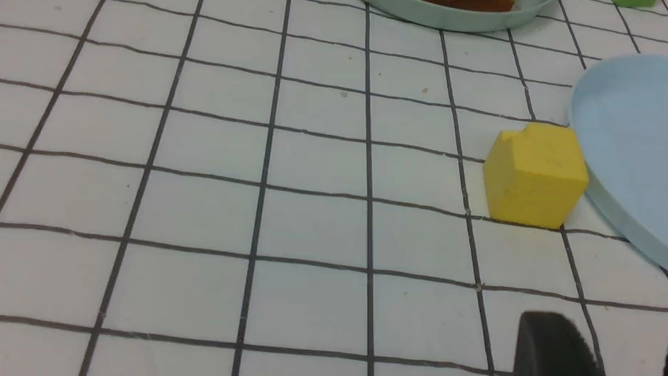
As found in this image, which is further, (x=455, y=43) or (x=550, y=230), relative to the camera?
(x=455, y=43)

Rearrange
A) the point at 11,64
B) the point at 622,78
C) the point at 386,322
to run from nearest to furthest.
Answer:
the point at 386,322 < the point at 11,64 < the point at 622,78

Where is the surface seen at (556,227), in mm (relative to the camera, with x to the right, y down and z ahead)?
(110, 19, 317)

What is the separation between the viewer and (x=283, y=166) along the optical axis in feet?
1.033

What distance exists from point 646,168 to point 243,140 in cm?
23.1

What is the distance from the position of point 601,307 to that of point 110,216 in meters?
0.218

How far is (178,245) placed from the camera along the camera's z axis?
0.881 ft

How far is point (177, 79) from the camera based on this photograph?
0.345 metres

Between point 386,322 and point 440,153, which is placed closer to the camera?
point 386,322

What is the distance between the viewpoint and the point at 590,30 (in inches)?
19.23

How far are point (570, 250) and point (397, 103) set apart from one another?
12.6cm

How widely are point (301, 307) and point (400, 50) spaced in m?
0.211

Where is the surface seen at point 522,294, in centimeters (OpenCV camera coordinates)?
(8.4, 4.8, 28.6)

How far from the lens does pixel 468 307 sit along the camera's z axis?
27.5cm

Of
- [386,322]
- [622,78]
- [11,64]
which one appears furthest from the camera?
[622,78]

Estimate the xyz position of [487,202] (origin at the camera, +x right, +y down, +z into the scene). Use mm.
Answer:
(78, 7, 324)

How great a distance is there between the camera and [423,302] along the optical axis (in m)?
0.273

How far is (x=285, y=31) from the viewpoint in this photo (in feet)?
1.311

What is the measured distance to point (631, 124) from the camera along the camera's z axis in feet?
1.307

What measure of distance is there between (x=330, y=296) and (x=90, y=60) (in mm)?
181

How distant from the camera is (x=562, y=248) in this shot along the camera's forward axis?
0.312 metres

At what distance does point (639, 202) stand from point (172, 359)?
256 millimetres

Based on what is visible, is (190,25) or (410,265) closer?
(410,265)
